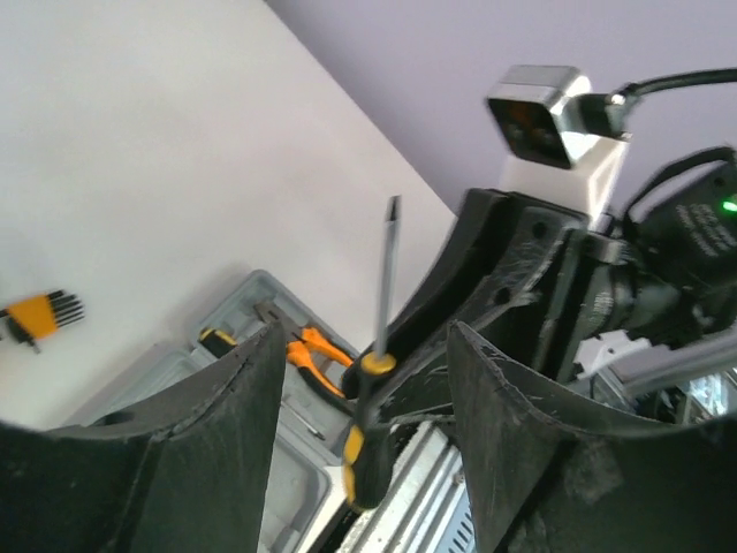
Suppose the picture were reflected as in a mirror. Where would the orange-handled pliers at pixel (305, 340) sit relative to the gripper, right or left?
right
Which would a tape measure from the camera show a smaller reading for, the orange-handled pliers at pixel (305, 340) or the screwdriver at pixel (370, 448)?
the screwdriver
